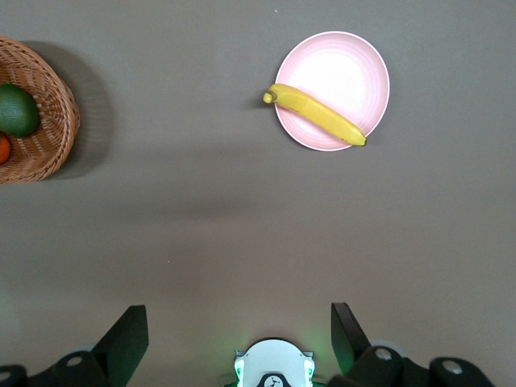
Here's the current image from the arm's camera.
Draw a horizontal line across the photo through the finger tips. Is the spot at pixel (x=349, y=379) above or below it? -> The spot at pixel (x=349, y=379) appears below the finger tips in the photo.
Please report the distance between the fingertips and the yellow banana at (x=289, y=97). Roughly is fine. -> Around 17 inches to the yellow banana at (x=289, y=97).
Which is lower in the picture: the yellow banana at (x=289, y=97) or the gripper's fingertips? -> In the picture, the gripper's fingertips appear lower than the yellow banana at (x=289, y=97).
